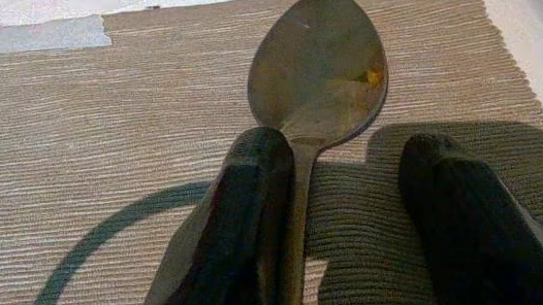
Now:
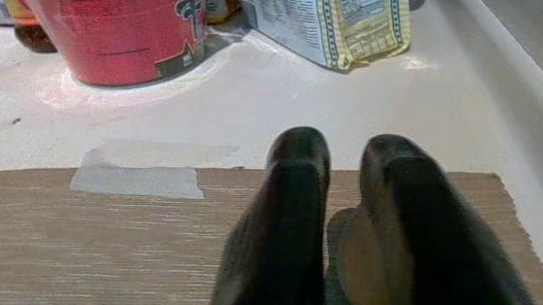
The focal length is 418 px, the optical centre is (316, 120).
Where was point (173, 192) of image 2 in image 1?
[76, 42]
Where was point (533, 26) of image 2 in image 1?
out of view
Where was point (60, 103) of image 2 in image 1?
out of view
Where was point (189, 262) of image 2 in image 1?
[91, 109]
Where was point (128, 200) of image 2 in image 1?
[21, 57]
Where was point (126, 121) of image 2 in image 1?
out of view
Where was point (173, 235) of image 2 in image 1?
[74, 85]
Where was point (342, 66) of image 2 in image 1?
out of view
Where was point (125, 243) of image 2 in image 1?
[16, 100]
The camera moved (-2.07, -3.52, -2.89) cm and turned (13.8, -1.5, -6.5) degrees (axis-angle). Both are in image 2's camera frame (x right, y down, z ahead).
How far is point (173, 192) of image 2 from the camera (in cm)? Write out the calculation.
In image 1: (76, 42)
Lens distortion: small
Corrected for the turn = (76, 42) rotated by (-13.8, 1.5, 6.5) degrees = (100, 119)
Parallax in x = 100 − 173 = -73 px
Pixels from centre = 100 − 316 = -216 px
Depth = (focal length × move right − pixels from centre × move ahead) ÷ parallax = (418 × (-2.07) − (-216) × (-2.89)) ÷ (-73) = (-865.26 − 624.24) ÷ (-73) = -1489.5 ÷ (-73) = 20.4 cm
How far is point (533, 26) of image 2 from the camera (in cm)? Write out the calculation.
In image 1: out of view, so can't triangulate
Depth ≈ 22.1 cm
